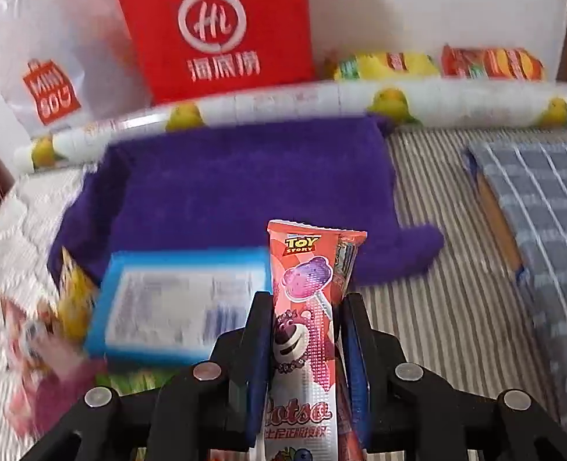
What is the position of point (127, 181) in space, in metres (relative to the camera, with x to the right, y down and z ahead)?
(-0.198, -0.059, 0.419)

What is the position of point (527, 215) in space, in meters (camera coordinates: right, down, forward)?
(0.211, -0.011, 0.260)

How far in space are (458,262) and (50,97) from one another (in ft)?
1.825

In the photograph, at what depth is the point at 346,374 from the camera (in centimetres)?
9.6

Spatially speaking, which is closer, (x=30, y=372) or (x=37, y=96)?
(x=30, y=372)

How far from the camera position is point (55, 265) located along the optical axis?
11.75 inches

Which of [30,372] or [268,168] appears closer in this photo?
[30,372]

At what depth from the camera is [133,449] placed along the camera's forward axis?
6.5 centimetres

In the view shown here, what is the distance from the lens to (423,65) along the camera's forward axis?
44.6cm

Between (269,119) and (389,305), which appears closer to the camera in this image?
(389,305)

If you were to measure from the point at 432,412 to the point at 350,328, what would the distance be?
38 millimetres

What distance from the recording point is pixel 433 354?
0.789 ft

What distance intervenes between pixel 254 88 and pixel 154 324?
329 millimetres

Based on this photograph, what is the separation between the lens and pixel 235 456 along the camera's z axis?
0.211 meters

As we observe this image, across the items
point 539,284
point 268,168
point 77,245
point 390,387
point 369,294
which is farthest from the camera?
point 268,168

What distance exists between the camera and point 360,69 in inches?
17.48

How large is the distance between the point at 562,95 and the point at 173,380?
52.9 cm

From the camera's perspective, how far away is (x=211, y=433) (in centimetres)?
6.5

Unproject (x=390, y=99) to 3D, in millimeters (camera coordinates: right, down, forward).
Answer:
(122, -151, 380)

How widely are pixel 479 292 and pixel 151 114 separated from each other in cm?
41.6

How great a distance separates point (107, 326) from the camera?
0.228 meters

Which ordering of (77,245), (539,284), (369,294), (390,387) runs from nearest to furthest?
(390,387) < (539,284) < (369,294) < (77,245)

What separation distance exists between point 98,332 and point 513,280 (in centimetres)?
33.8
